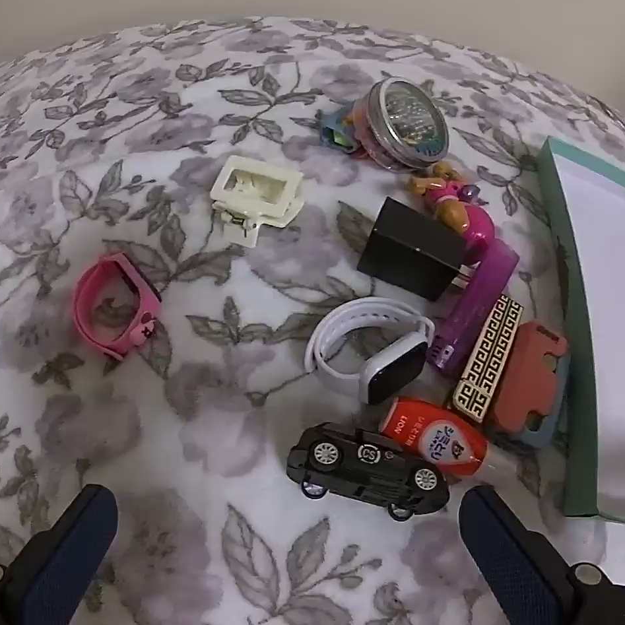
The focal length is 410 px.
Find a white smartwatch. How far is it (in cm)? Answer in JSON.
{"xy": [399, 361], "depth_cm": 17.9}
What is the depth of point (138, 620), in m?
0.16
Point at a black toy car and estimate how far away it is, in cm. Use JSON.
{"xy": [362, 465], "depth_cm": 16.2}
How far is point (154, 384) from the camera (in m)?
0.21
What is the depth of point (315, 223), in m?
0.24
